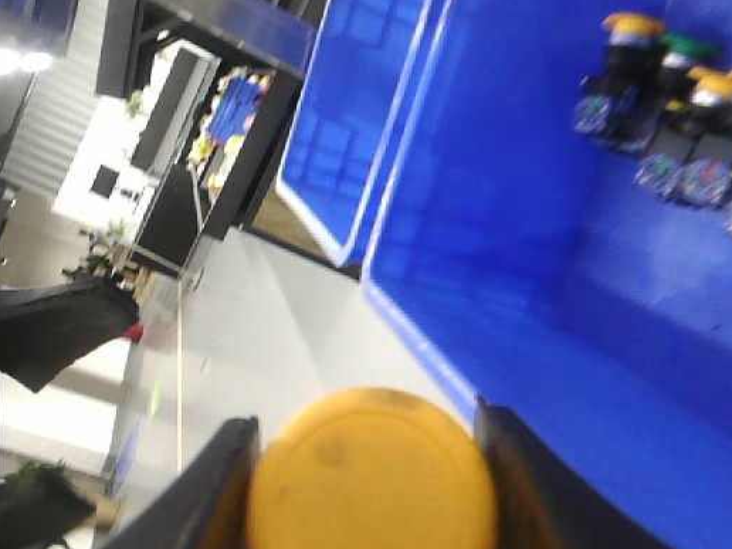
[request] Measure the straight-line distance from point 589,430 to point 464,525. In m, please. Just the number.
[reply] 0.243
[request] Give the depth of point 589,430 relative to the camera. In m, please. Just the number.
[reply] 0.325
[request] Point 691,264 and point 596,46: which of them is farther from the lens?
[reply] point 596,46
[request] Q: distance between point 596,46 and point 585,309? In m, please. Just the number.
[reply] 0.192
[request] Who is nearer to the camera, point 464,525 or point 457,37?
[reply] point 464,525
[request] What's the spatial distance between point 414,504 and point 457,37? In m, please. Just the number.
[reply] 0.433
